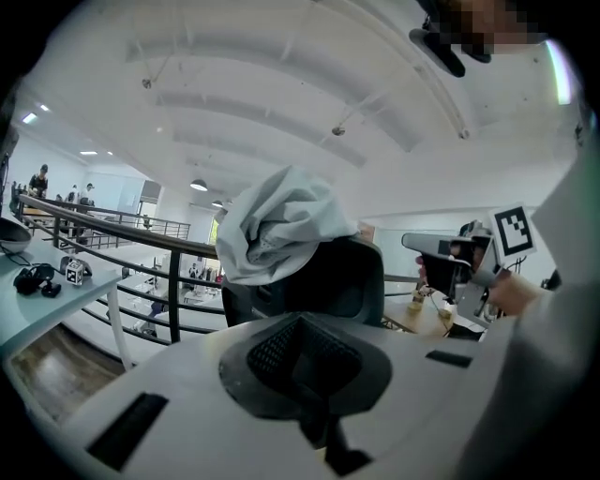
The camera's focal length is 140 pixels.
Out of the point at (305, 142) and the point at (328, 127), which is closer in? point at (328, 127)
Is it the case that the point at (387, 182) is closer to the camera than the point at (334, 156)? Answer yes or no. Yes.
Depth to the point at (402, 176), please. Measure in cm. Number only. 242
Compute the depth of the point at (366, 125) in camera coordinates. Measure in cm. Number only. 222
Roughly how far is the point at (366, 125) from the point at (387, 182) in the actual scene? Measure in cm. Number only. 131
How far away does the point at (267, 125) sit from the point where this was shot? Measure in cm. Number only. 272
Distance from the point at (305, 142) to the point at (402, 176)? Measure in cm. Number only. 251
